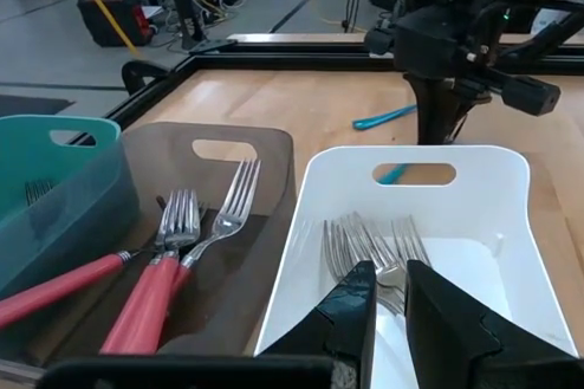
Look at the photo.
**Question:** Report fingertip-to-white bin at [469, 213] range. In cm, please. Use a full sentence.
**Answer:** Distance from the claw tips to the white bin at [469, 213] is estimated at 19.4 cm.

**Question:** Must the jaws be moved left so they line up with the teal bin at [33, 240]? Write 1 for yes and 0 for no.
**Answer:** 1

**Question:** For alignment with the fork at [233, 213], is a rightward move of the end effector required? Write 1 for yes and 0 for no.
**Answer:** 0

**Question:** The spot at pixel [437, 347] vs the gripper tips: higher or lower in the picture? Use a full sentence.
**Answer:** In the picture, the spot at pixel [437, 347] appears lower than the gripper tips.

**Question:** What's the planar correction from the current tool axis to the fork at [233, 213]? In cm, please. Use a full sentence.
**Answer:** In the end effector's frame, pointing the fingers straight at the fork at [233, 213] calls for a shift of 10.2 cm left and 4.4 cm down.

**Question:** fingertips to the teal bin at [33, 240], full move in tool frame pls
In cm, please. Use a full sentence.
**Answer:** In the end effector's own frame, reaching the teal bin at [33, 240] takes a move of 21.0 cm left, 4.0 cm down and 12.3 cm forward.

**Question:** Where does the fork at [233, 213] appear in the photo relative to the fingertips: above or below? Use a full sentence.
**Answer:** In the photo, the fork at [233, 213] is above the fingertips.

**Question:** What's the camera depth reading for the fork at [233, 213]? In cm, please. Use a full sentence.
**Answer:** In this image, the depth of the fork at [233, 213] is roughly 29.8 cm.

